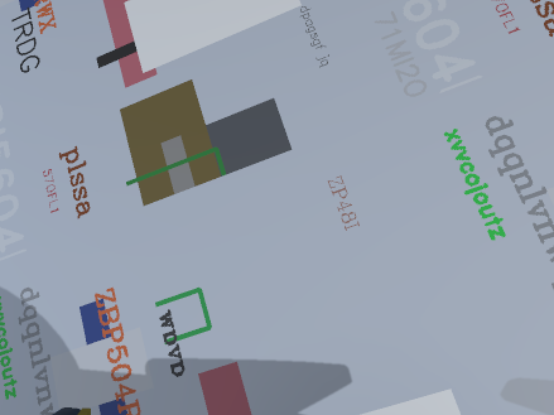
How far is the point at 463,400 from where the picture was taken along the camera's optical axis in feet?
0.497

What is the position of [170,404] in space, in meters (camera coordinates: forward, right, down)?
(0.169, -0.038, 0.071)

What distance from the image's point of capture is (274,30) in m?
0.194

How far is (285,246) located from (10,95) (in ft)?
0.477

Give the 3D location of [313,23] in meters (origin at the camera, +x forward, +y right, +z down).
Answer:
(0.191, 0.014, -0.073)

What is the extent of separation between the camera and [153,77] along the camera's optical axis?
7.90 inches

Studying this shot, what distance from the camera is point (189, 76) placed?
0.648 feet

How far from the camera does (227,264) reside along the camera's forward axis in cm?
17.6

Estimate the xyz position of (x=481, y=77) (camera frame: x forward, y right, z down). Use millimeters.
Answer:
(174, 72, -46)

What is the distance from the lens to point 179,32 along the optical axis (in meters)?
0.203

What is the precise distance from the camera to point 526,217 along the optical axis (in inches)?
6.30

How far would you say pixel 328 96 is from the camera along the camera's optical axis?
183mm

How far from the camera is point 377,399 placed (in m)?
0.156
